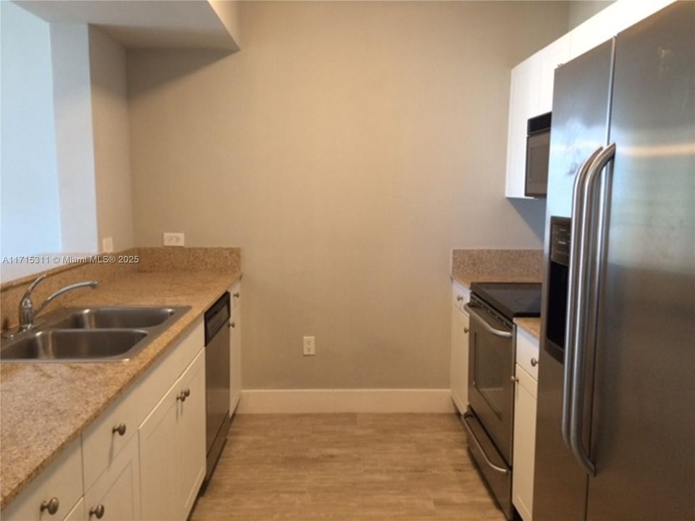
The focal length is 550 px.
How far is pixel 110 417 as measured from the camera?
1.40 metres

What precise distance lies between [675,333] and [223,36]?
2.65 m

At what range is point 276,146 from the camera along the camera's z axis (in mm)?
3324

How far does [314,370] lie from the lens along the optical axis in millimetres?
3531

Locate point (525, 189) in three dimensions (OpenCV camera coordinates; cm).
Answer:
(97, -38, 298)

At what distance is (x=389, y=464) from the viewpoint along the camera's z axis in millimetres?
2877

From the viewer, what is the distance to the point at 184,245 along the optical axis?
133 inches

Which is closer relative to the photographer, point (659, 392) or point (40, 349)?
point (659, 392)

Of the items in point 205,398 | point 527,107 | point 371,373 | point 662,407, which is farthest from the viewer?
point 371,373

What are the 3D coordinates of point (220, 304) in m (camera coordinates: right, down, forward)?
(-0.64, 0.22, 2.76)

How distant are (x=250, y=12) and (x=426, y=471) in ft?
9.00

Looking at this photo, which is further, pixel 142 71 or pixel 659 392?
pixel 142 71

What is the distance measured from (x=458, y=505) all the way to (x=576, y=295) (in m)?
1.60

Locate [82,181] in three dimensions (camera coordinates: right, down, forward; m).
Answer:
(-1.36, -0.40, 2.82)

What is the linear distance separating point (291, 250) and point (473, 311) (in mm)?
1206

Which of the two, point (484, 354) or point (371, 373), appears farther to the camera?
point (371, 373)

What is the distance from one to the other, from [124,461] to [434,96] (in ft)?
8.67

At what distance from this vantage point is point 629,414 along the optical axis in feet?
3.86

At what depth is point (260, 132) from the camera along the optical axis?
10.9 feet

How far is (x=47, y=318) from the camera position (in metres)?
2.17

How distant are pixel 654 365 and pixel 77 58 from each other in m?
2.80

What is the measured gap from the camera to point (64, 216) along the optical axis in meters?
2.82

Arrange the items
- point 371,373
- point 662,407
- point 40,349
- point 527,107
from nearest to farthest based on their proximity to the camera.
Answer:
point 662,407 → point 40,349 → point 527,107 → point 371,373
